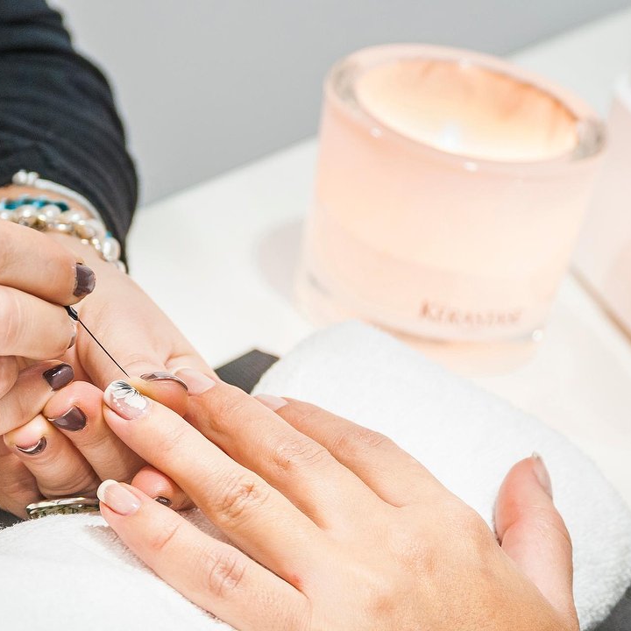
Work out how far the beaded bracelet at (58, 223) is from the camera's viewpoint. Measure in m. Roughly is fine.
0.53 m
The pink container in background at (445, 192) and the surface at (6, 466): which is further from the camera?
The pink container in background at (445, 192)
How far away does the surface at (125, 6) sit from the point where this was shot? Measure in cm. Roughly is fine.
69 cm
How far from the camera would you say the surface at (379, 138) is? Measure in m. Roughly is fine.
0.57 m
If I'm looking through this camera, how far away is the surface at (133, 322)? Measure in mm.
504 mm
